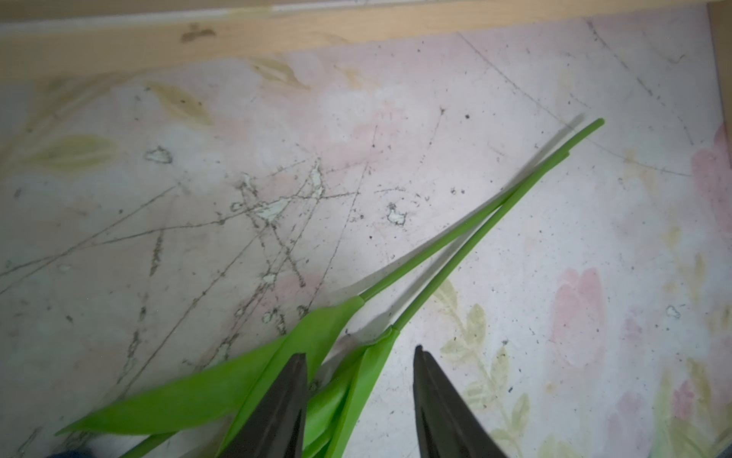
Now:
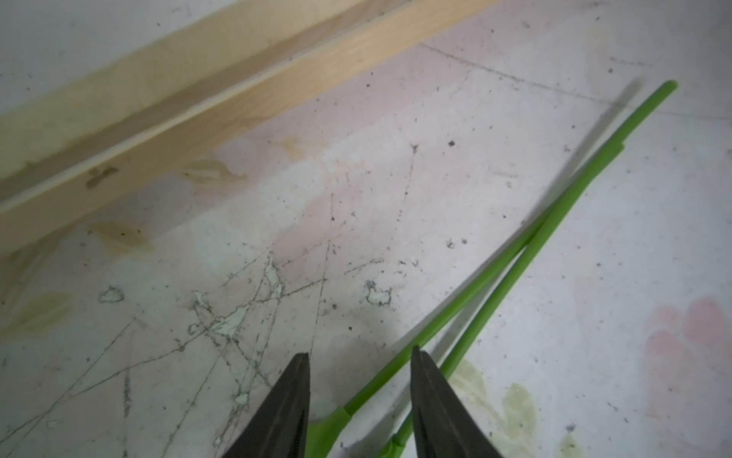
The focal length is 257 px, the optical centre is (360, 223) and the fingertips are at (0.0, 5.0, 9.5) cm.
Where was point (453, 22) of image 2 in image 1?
[487, 27]
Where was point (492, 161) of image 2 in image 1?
[490, 139]
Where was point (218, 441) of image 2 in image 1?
[240, 312]
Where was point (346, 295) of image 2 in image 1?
[372, 209]
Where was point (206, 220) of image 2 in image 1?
[267, 114]
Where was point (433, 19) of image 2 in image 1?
[480, 18]
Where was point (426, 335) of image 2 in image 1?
[424, 255]
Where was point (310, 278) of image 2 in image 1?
[347, 189]
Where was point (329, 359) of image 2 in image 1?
[349, 259]
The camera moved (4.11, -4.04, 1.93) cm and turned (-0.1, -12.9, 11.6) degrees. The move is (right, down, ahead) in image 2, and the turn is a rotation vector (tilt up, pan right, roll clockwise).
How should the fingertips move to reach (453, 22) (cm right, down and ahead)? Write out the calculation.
In image 1: (487, 27)
Lens distortion: small
Without the rotation = (487, 27) rotated by (0.1, 12.9, -11.6) degrees = (518, -31)
Shift in x = 518 - 453 = 65 px
Pixels from centre = 518 - 360 = 158 px
Depth = (focal length · move right - pixels from centre · move ahead) / shift = (257 · 4.11 - 158 · 1.93) / 65 = (1056.27 - 304.94) / 65 = 751.33 / 65 = 11.6 cm
Right of the camera ≈ 4.2 cm
Down from the camera ≈ -8.5 cm
From the fingertips = (right, down, depth) - fingertips = (4.2, -8.5, 11.6) - (0.0, 5.0, 9.5) = (4.2, -13.5, 2.1) cm
Between the fingers? no
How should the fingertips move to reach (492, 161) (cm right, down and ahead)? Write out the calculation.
In image 1: (490, 139)
Lens distortion: small
Without the rotation = (490, 139) rotated by (0.1, 12.9, -11.6) degrees = (549, 91)
Shift in y = 91 - 161 = -70 px
Pixels from centre = 91 - 223 = -132 px
Depth = (focal length · move down - pixels from centre · move ahead) / shift = (257 · (-4.04) - (-132) · 1.93) / (-70) = (-1038.28 - (-254.76)) / (-70) = -783.52 / (-70) = 11.2 cm
Right of the camera ≈ 5.8 cm
Down from the camera ≈ -2.5 cm
From the fingertips = (right, down, depth) - fingertips = (5.8, -2.5, 11.2) - (0.0, 5.0, 9.5) = (5.8, -7.5, 1.7) cm
Between the fingers? no
